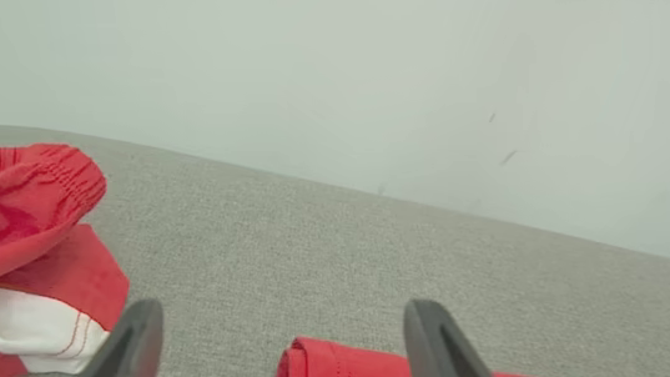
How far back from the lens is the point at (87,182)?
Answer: 22.8 centimeters
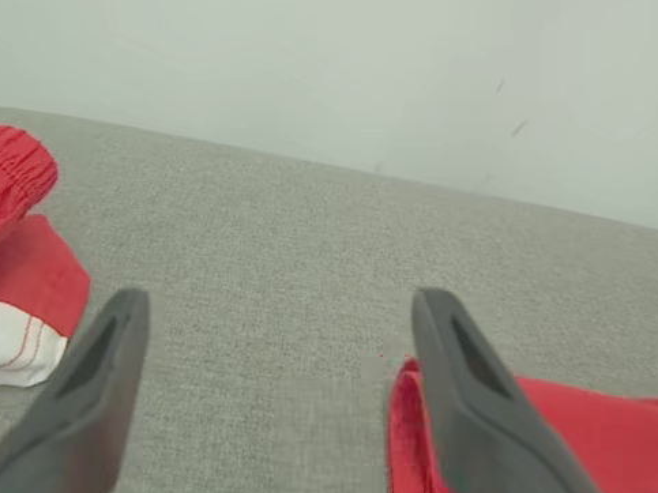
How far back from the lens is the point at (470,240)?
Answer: 38.8 centimeters
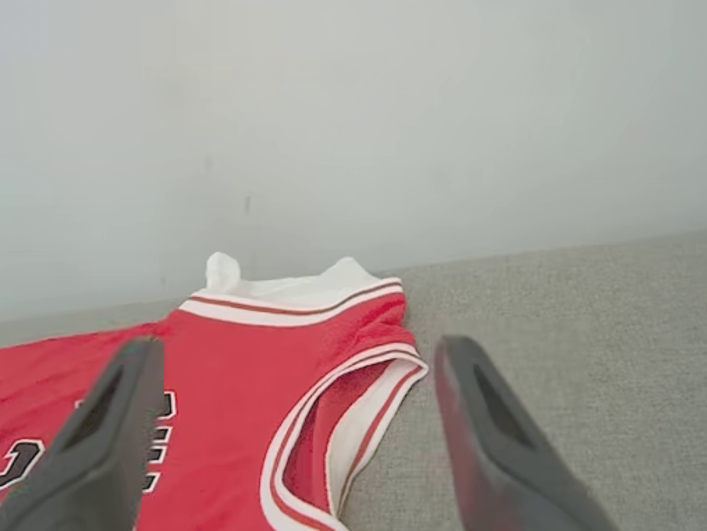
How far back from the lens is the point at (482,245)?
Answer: 62.8 centimeters
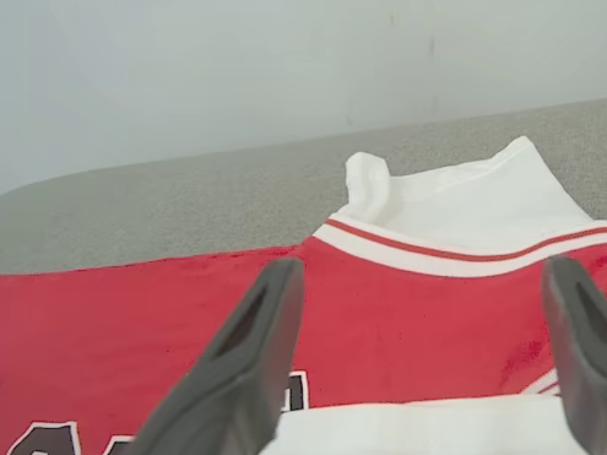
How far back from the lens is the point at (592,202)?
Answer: 28.1 centimeters
